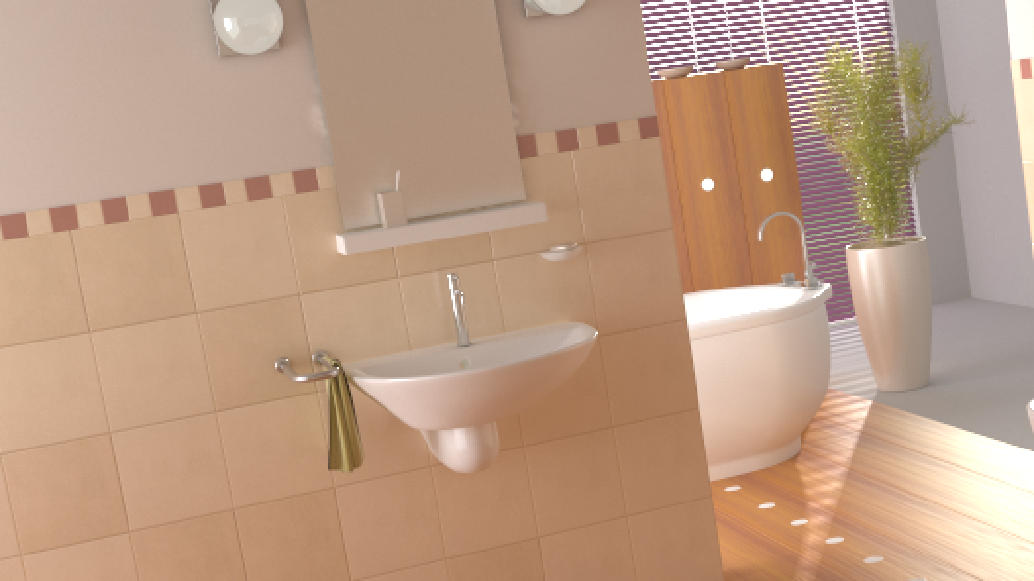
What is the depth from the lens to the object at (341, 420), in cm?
454.7
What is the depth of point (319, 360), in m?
4.492
